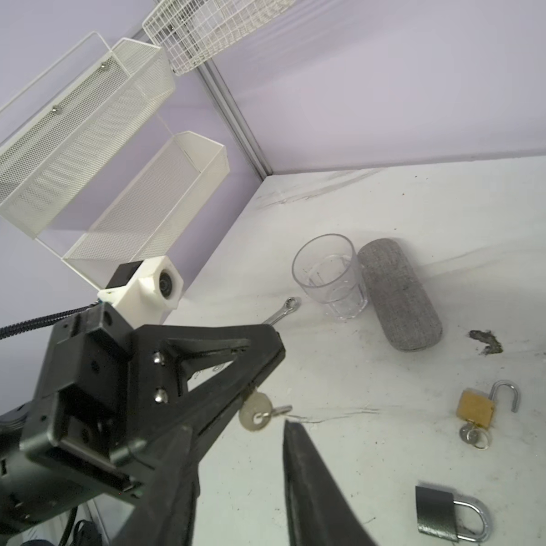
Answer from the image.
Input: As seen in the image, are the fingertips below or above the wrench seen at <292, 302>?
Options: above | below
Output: below
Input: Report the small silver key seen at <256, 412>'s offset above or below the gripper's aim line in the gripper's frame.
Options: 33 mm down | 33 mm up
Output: 33 mm down
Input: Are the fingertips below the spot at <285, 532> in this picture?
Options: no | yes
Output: no
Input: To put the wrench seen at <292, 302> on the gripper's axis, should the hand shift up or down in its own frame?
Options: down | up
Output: down
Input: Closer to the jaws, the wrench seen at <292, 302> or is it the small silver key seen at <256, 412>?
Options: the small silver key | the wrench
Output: the small silver key
